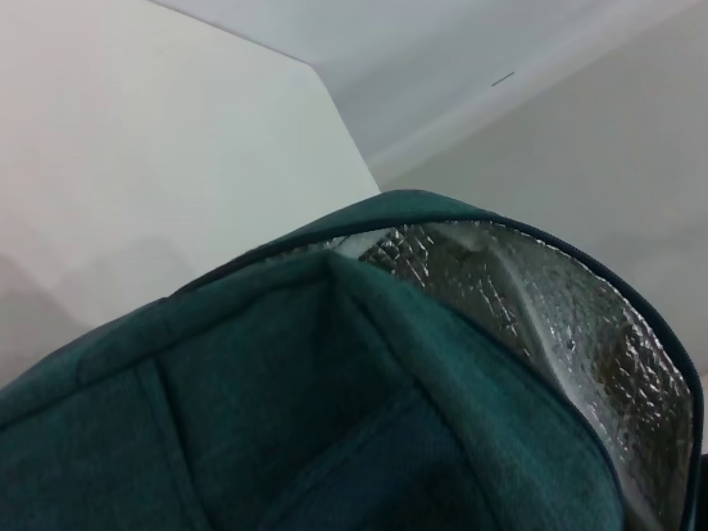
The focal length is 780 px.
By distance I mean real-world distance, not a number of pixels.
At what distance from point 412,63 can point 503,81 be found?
1.017 ft

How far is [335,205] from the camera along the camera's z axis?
2.246ft

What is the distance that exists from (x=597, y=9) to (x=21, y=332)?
0.961 meters

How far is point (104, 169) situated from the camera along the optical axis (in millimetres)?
418

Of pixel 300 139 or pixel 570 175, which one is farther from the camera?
pixel 570 175

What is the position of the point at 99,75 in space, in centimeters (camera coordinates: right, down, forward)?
(-14.7, -11.1, 45.6)

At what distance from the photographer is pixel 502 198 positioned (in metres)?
1.455

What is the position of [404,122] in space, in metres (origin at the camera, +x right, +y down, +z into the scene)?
(0.077, -0.217, 1.178)

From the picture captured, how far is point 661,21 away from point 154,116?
106.2cm

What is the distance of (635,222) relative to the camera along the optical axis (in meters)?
1.407

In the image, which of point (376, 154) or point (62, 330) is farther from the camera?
point (376, 154)

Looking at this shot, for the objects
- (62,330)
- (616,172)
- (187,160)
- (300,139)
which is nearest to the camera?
(62,330)

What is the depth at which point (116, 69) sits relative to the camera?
474 millimetres

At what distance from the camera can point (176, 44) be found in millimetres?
558

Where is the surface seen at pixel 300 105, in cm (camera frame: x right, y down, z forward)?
(-5.0, -15.0, 72.9)

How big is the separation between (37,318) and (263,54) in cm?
43.1

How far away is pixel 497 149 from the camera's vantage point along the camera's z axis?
4.702ft

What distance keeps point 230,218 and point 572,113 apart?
3.333ft

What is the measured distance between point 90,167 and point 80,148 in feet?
0.037

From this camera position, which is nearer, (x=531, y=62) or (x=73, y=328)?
(x=73, y=328)

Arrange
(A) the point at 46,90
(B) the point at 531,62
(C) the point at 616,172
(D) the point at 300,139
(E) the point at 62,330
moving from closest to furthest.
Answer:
(E) the point at 62,330 → (A) the point at 46,90 → (D) the point at 300,139 → (B) the point at 531,62 → (C) the point at 616,172

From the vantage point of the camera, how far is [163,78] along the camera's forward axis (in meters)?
0.519

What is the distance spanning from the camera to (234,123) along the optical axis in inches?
22.96
